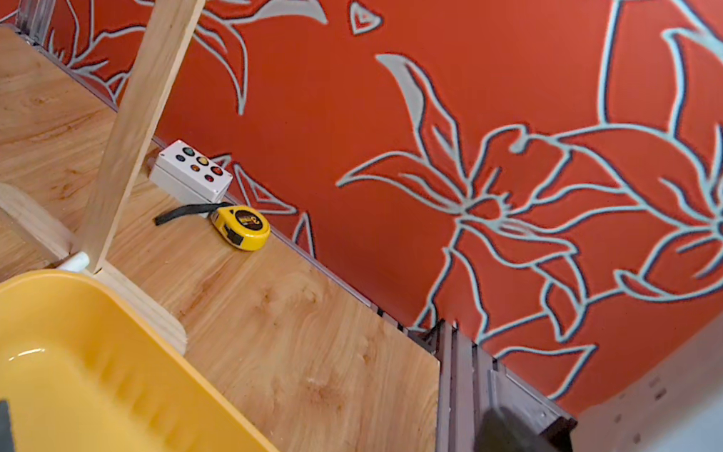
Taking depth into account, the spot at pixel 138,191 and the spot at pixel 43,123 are 13 cm apart.
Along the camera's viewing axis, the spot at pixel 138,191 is 49 cm out.
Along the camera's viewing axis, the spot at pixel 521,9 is 54 cm out.
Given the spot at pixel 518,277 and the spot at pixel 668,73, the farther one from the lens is the spot at pixel 518,277.
